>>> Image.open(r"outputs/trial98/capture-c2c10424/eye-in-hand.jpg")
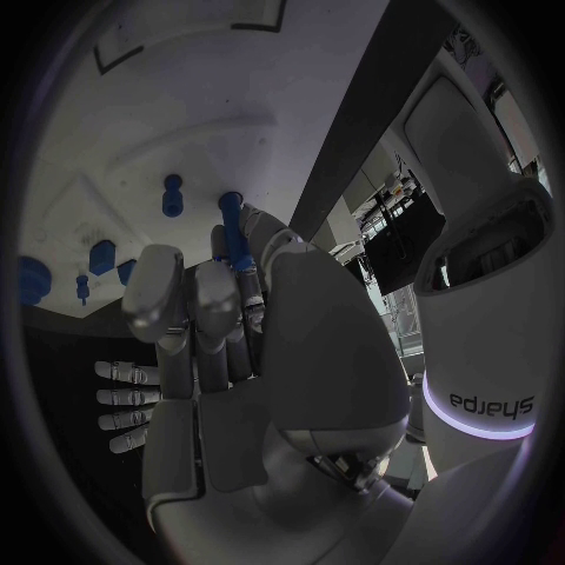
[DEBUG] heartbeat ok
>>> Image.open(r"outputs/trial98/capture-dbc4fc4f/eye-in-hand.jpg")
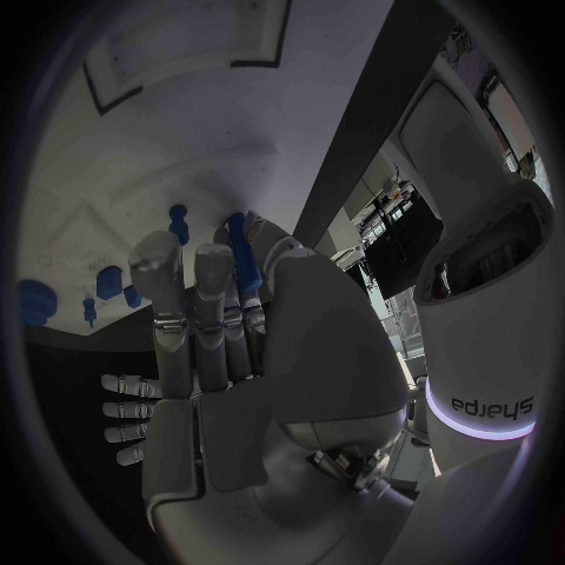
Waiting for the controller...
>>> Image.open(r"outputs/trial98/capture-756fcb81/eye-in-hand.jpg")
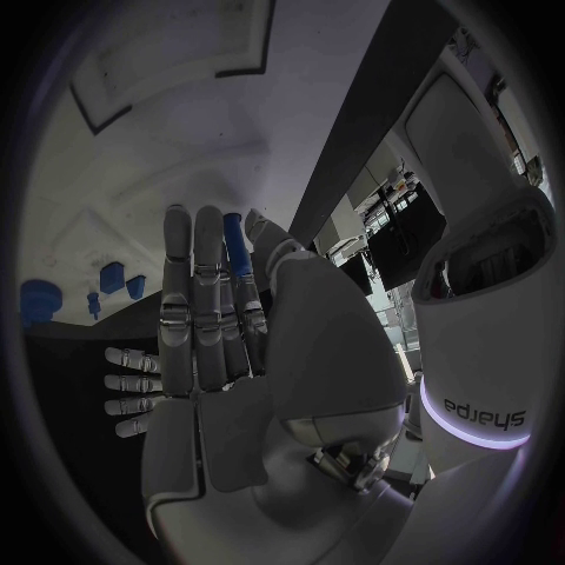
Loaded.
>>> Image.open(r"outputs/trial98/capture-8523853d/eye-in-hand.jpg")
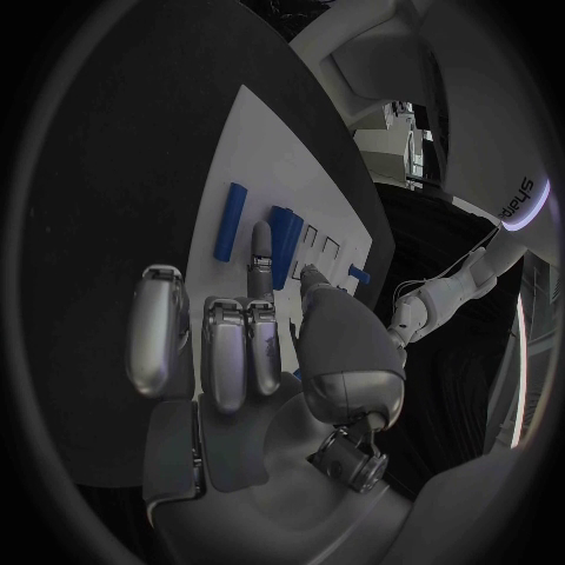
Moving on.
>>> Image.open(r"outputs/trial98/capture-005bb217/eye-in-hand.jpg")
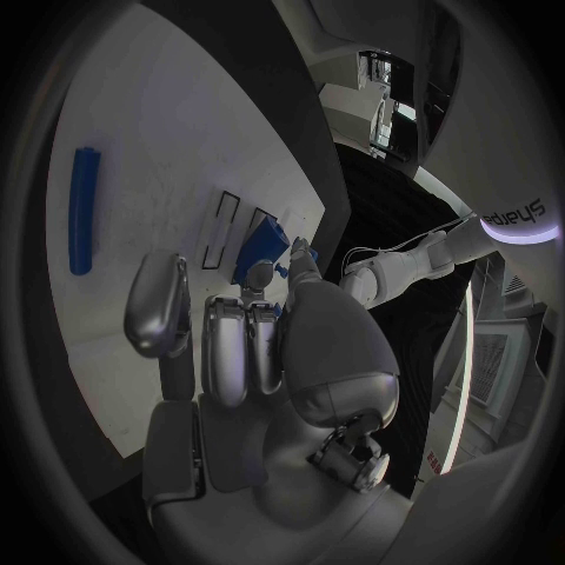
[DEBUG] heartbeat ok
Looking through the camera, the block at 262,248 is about 0.147 m away.
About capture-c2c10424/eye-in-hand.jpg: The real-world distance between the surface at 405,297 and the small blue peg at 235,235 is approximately 3.317 m.
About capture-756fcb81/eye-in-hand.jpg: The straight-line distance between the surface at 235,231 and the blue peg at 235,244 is 0.009 m.
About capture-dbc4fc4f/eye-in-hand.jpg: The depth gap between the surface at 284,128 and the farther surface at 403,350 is 2.523 m.
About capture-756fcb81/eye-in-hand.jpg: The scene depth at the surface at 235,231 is 0.124 m.
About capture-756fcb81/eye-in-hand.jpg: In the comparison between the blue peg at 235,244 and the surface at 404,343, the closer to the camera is the blue peg at 235,244.
